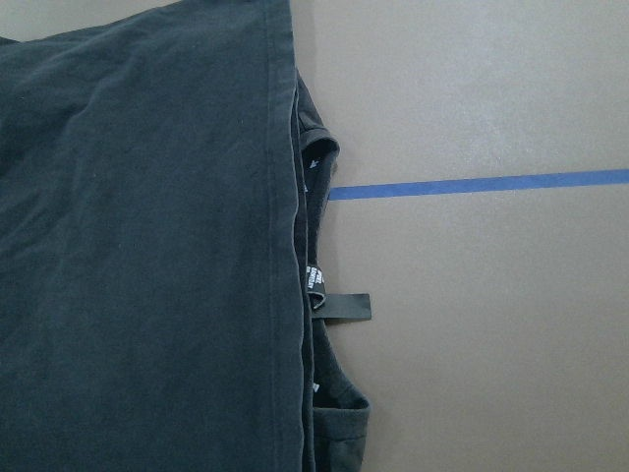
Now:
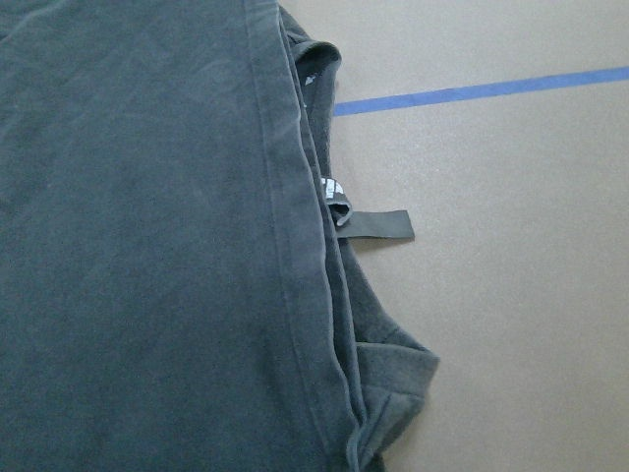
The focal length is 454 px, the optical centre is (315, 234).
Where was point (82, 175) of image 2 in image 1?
[141, 242]
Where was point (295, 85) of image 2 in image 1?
[297, 177]
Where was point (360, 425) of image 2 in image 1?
[305, 460]
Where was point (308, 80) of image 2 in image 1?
[312, 163]
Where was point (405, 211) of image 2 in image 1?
[368, 295]
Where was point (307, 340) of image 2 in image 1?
[279, 398]
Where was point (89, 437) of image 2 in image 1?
[145, 439]
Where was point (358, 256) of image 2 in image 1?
[328, 329]
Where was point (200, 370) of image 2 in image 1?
[212, 406]
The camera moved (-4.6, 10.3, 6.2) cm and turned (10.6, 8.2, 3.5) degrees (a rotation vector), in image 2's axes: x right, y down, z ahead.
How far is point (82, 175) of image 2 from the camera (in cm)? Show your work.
In image 1: (141, 242)
Lens distortion: small
Without the rotation = (141, 242) rotated by (-10.6, -8.2, -3.5) degrees = (60, 345)
Parallax in y = 345 - 175 = 170 px
Pixels from centre = 345 - 234 = 111 px
Depth = (focal length * move down - pixels from centre * move ahead) / parallax = (454 * 10.3 - 111 * 6.2) / 170 = (4676.2 - 688.2) / 170 = 3988 / 170 = 23.5 cm
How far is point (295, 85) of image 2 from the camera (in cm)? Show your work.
In image 1: (297, 177)
Lens distortion: small
Without the rotation = (297, 177) rotated by (-10.6, -8.2, -3.5) degrees = (230, 264)
Parallax in y = 264 - 85 = 179 px
Pixels from centre = 264 - 234 = 30 px
Depth = (focal length * move down - pixels from centre * move ahead) / parallax = (454 * 10.3 - 30 * 6.2) / 179 = (4676.2 - 186) / 179 = 4490.2 / 179 = 25.1 cm
